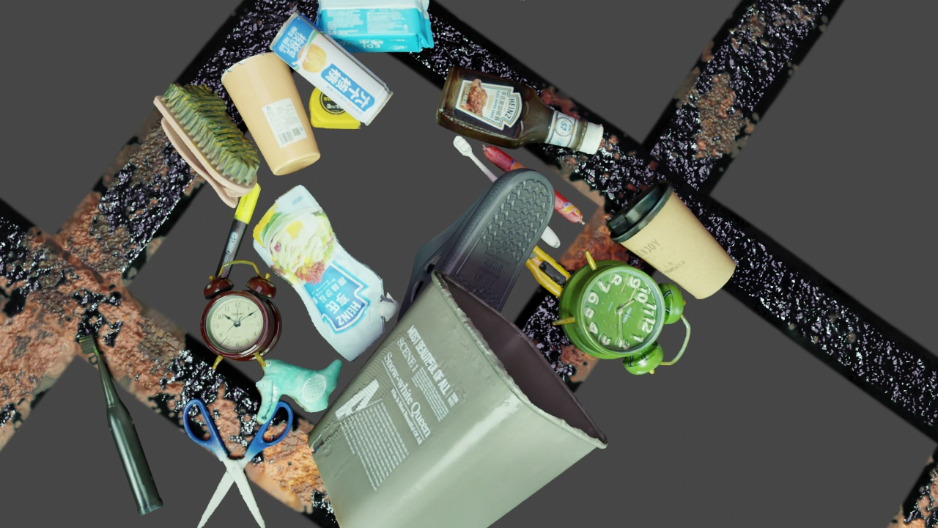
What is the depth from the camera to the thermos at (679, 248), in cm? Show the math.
Edges: (631, 201), (711, 295)
Actual size across the line of sight ~ 14.2 cm
Size in pixels = sqrt((711 - 631)**2 + (295 - 201)**2) = 123 px
Focal length ~ 670 px
Depth = focal length * actual size / size in pixels = 670 * 14.2 / 123 = 77.3 cm
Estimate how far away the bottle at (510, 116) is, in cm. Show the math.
Edges: (441, 96), (602, 139)
Actual size across the line of sight ~ 19.9 cm
Size in pixels = sqrt((602 - 441)**2 + (139 - 96)**2) = 167 px
Depth = focal length * actual size / size in pixels = 670 * 19.9 / 167 = 79.8 cm
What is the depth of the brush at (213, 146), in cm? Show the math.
Edges: (169, 85), (249, 193)
Actual size across the line of sight ~ 15.3 cm
Size in pixels = sqrt((249 - 169)**2 + (193 - 85)**2) = 134 px
Depth = focal length * actual size / size in pixels = 670 * 15.3 / 134 = 76.5 cm
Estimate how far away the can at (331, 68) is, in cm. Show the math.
Edges: (281, 28), (381, 110)
Actual size across the line of sight ~ 14.6 cm
Size in pixels = sqrt((381 - 281)**2 + (110 - 28)**2) = 129 px
Depth = focal length * actual size / size in pixels = 670 * 14.6 / 129 = 75.8 cm
